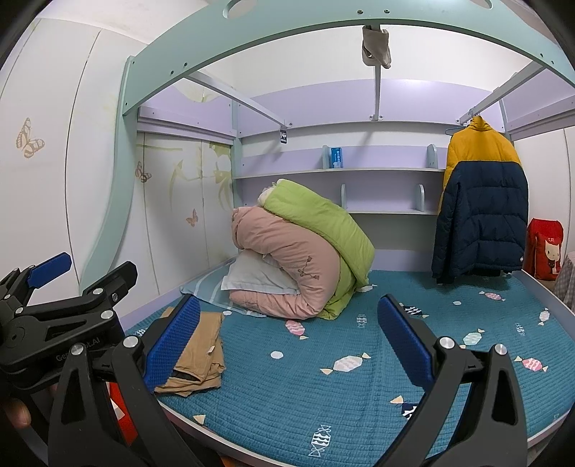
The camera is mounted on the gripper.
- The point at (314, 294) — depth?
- 0.914 m
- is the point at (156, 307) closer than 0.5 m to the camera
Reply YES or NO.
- NO
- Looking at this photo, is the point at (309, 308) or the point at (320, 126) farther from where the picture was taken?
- the point at (320, 126)
